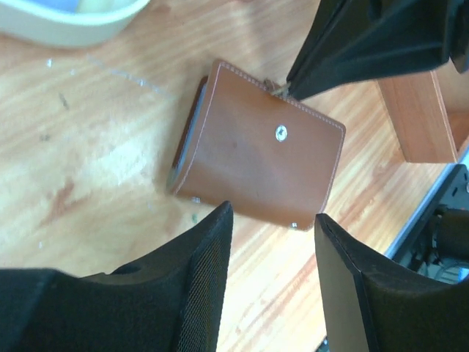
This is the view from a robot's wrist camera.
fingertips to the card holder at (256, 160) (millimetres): 48
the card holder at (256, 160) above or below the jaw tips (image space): above
